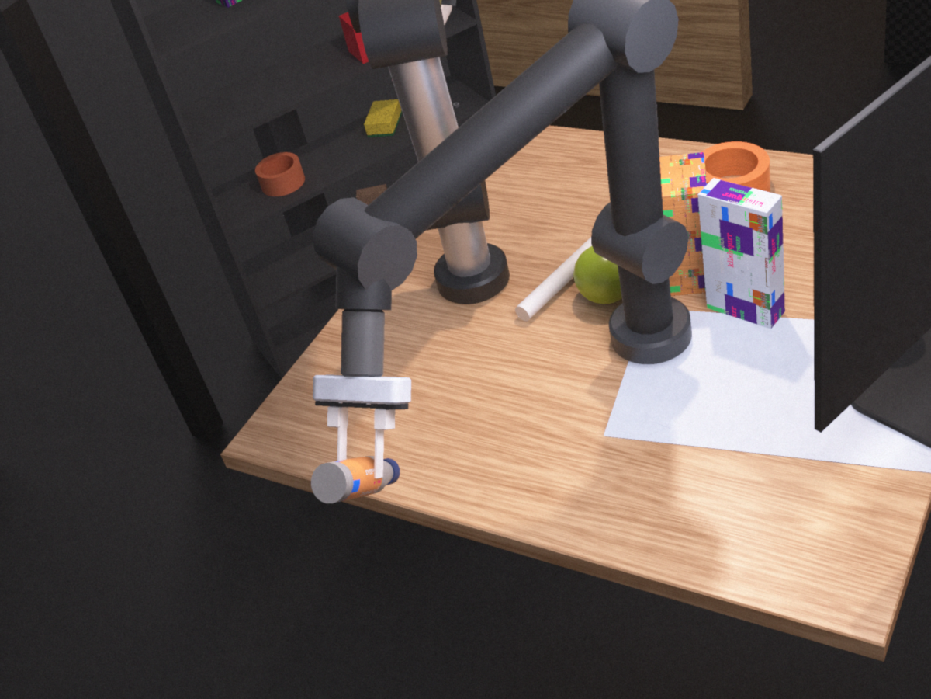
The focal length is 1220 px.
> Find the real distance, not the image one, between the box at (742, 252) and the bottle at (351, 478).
~57 centimeters
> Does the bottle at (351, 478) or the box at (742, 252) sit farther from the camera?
It would be the box.
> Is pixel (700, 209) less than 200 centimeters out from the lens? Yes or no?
yes
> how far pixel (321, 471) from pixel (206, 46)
That's roughly 332 centimeters.
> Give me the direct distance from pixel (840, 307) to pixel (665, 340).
Close to 40 centimeters.
